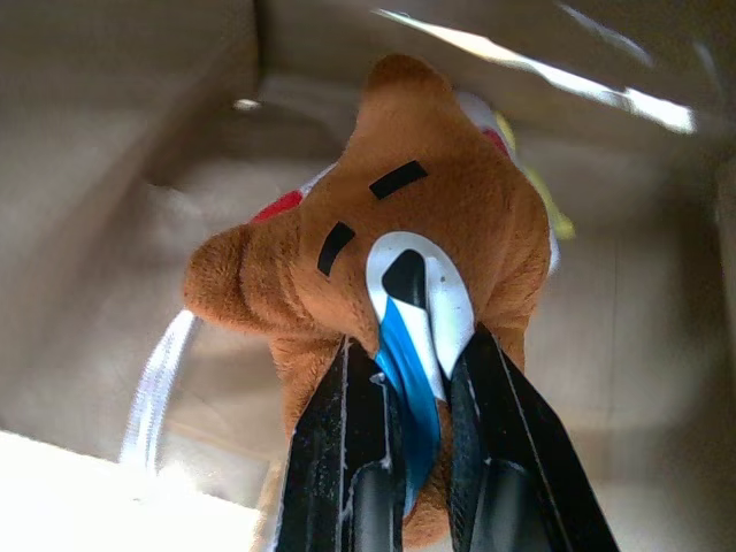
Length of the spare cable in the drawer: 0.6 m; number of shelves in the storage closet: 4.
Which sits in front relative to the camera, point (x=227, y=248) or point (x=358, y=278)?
point (x=358, y=278)
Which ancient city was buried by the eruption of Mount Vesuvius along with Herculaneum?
Pompeii
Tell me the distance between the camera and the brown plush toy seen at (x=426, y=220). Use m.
around 0.082m
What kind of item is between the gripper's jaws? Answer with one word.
Toy
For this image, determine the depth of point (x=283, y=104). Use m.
around 0.250m
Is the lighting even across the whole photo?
No, the bottom-left corner is very bright while other parts are dim.
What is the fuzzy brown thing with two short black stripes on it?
It is a plush toy with an animal's face.
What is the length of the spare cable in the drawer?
The spare cable in the drawer is 0.6 m long.
